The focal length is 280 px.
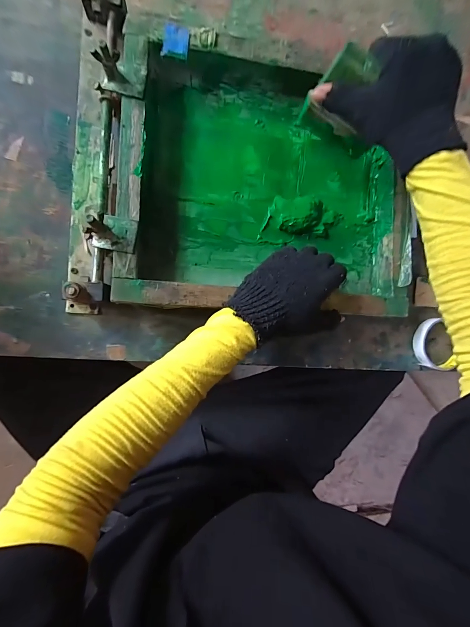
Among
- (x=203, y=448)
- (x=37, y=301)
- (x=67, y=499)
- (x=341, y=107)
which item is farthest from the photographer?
(x=203, y=448)

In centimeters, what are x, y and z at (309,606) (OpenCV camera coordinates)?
(5.0, 19.5, 18.9)

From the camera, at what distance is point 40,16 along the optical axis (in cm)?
37.5

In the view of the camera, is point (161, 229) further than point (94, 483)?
Yes

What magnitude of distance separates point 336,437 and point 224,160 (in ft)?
1.619

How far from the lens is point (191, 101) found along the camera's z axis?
0.393m

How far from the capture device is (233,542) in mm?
245

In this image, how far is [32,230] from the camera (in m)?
0.369

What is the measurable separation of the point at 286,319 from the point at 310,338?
11.7 centimetres

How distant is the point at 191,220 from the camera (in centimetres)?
38.8

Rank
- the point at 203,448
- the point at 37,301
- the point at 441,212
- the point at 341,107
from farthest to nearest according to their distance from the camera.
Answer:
the point at 203,448, the point at 37,301, the point at 341,107, the point at 441,212

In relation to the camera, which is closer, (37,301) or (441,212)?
(441,212)

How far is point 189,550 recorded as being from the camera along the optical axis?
0.810ft

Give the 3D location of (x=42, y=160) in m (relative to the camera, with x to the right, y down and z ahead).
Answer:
(-0.251, -0.200, 0.370)

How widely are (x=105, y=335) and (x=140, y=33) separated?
37.2 cm

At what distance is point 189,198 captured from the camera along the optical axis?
15.26 inches

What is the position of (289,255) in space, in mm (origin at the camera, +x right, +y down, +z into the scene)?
(66, -71, 344)

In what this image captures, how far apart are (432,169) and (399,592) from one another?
357 millimetres

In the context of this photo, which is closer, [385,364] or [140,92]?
[140,92]

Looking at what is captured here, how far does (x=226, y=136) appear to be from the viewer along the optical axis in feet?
1.316

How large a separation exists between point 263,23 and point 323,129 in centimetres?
20.4

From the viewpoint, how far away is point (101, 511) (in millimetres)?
243

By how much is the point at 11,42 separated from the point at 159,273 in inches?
13.96
